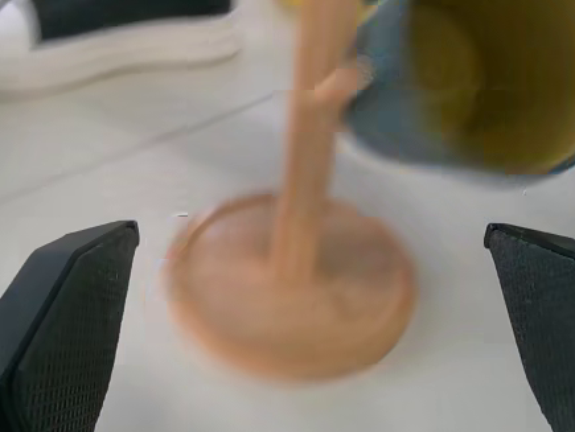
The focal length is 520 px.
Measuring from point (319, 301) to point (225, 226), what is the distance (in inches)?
2.49

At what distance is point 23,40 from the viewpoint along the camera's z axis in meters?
0.359

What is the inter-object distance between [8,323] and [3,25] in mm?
364

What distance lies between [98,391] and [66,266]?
2.2 cm

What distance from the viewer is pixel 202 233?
0.260 metres

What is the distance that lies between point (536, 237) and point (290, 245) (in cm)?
13.4

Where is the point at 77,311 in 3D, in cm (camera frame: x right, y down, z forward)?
(-3.0, 1.3, 7.3)

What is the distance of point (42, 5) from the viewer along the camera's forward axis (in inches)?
14.13

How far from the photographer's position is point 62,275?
0.071 metres

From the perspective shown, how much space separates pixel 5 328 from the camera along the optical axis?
2.44 inches

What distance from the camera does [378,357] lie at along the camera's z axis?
0.220 m

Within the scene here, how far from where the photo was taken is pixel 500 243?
103mm

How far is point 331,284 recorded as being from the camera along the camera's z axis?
0.247 meters

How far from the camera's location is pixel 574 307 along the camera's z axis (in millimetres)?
77

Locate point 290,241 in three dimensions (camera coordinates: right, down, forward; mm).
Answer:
(1, 10, 218)

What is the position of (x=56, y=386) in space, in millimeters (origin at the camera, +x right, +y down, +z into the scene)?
(-30, 22, 66)

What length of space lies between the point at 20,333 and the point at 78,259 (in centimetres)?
1.5
